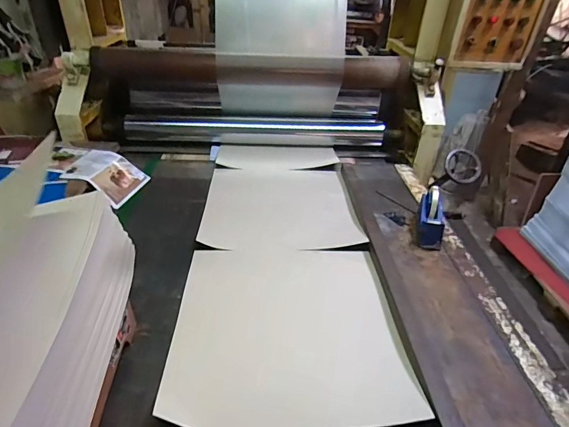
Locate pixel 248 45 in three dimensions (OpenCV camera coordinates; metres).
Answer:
(-0.128, -0.590, 1.319)

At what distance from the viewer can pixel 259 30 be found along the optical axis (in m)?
1.30

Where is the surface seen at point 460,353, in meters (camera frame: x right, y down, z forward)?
(0.340, 0.270, 0.729)

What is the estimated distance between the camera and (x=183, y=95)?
1.42 metres

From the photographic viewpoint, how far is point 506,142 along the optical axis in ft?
7.57

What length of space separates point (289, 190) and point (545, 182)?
6.128ft

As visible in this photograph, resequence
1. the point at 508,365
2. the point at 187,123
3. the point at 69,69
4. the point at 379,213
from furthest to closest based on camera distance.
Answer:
the point at 187,123
the point at 69,69
the point at 379,213
the point at 508,365

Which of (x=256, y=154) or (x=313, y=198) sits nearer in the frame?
(x=313, y=198)

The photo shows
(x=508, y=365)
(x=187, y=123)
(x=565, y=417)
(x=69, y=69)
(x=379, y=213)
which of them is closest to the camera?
(x=565, y=417)

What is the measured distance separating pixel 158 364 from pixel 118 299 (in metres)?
0.17

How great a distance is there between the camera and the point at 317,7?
4.050 ft

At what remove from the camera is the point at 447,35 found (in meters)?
1.37

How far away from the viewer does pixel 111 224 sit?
611 mm

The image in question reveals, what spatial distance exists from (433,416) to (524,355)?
27.0 cm

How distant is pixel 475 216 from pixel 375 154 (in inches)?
58.23

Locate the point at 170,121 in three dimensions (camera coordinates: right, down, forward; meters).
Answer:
(-0.462, -0.373, 1.508)

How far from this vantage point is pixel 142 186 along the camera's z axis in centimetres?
119.9

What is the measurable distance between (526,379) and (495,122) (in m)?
2.09

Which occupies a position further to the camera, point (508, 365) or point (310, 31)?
point (310, 31)

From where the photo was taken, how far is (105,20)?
4.896 ft

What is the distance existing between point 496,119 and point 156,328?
7.854 feet

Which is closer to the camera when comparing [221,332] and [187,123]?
[221,332]

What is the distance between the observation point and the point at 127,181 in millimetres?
1176
